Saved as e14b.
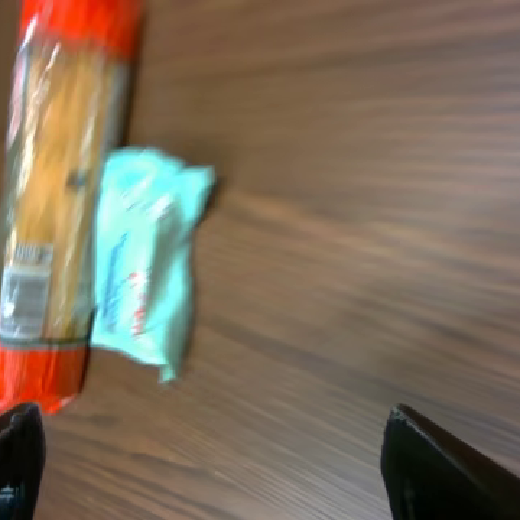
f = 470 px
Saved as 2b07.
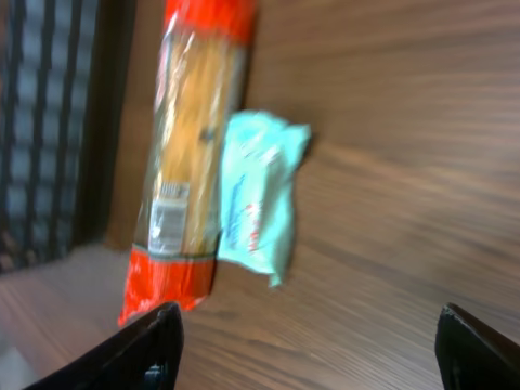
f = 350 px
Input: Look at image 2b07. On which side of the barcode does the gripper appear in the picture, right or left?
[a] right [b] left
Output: [a]
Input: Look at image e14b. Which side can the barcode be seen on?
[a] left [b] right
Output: [a]
